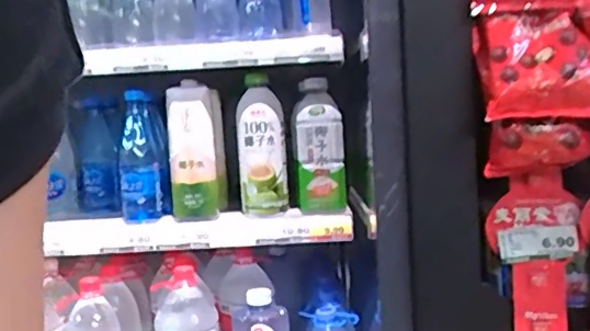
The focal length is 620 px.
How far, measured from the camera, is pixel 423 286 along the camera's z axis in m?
0.856

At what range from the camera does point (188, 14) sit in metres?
1.102

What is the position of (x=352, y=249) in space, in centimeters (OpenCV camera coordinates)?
(13.6, 19.8, 146.3)

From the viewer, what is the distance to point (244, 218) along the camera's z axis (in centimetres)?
110.6

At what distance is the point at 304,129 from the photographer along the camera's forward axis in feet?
3.601

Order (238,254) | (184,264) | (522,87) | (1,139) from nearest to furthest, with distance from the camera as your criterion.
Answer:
(1,139) < (522,87) < (184,264) < (238,254)

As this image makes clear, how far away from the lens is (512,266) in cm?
76.7

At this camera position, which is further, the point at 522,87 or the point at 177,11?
the point at 177,11

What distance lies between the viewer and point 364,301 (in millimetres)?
1503

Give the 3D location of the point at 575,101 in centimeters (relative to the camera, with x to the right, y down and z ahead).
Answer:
(31.4, -7.2, 69.4)

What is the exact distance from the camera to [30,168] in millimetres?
190

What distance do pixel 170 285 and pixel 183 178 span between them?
0.185 m

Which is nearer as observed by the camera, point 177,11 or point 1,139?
point 1,139

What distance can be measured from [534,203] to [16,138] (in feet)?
2.291

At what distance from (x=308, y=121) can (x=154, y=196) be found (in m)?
0.309

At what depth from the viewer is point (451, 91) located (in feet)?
2.829

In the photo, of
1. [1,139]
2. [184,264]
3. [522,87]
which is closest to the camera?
[1,139]

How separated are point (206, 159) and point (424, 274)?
1.436 ft

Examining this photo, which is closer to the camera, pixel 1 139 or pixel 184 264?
pixel 1 139

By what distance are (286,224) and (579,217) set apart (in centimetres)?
48.1

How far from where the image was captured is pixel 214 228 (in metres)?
1.089

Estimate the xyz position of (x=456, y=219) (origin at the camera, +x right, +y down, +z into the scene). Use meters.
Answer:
(0.203, 0.068, 0.777)

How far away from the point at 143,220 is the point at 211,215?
11.9 cm
